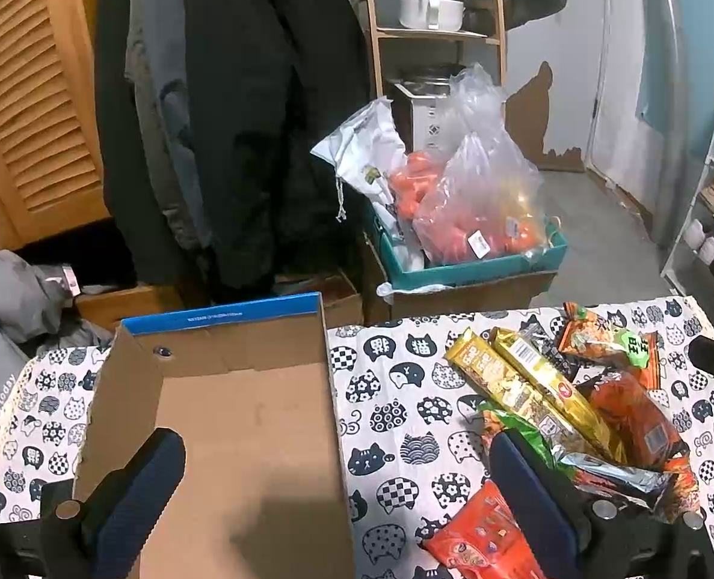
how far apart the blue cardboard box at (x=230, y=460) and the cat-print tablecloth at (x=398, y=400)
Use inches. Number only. 7.5
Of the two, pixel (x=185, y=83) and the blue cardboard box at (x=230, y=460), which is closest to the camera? blue cardboard box at (x=230, y=460)
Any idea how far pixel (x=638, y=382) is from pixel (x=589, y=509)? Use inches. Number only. 16.7
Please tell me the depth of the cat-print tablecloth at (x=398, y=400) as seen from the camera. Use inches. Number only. 14.7
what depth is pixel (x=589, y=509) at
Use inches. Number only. 2.4
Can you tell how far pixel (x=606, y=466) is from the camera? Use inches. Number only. 10.1
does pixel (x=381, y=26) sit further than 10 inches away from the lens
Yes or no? yes
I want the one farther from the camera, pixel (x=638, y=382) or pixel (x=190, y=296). pixel (x=190, y=296)
